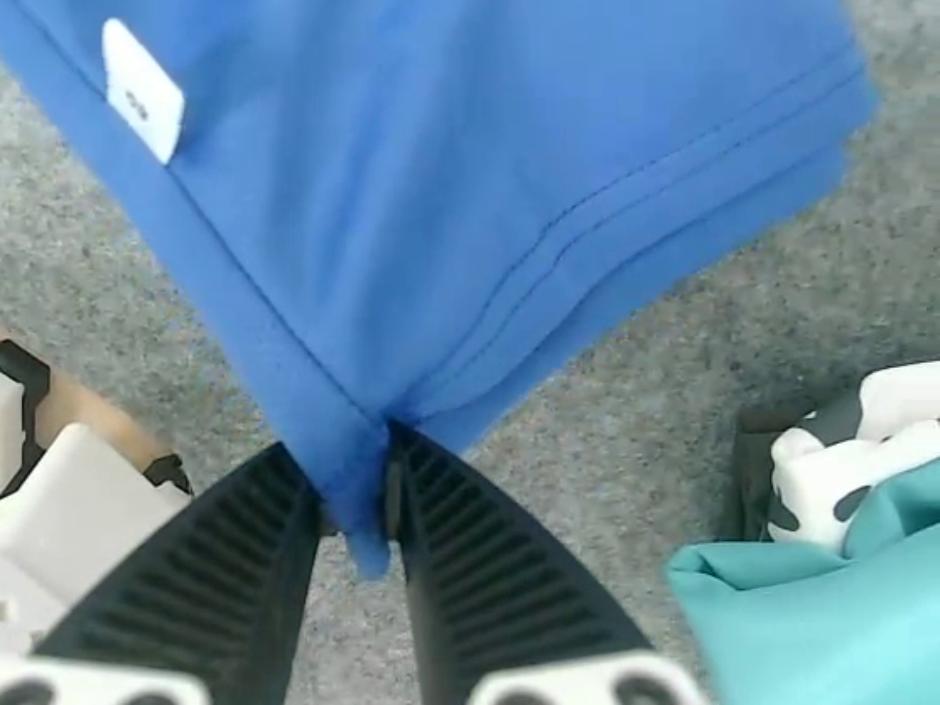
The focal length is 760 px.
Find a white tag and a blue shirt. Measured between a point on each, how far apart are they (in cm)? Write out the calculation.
White tag: at (142, 90), depth ≈ 14.1 cm
Blue shirt: at (415, 144), depth ≈ 15.2 cm
Gap in the image plane ≈ 5.1 cm
Depth gap = 15.2 - 14.1 = 1.1 cm
Distance = sqrt(gap in the image plane^2 + depth gap^2) = sqrt(5.1^2 + 1.1^2) = 5.2 cm
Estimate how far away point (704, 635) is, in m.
0.18
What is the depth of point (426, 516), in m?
0.11
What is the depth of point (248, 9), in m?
0.14
